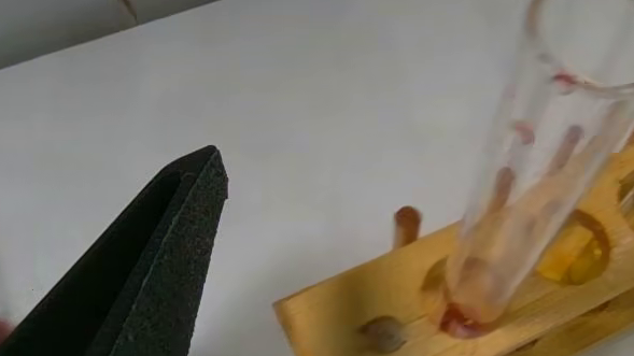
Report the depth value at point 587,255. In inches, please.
It's about 7.0 inches away.
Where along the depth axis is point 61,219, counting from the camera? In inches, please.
I'd say 11.6 inches.
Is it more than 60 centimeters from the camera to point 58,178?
no
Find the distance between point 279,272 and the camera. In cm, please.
Looks like 27.3 centimeters.
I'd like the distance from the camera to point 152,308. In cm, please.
Close to 9.5 centimeters.
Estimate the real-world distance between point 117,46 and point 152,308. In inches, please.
~10.3 inches
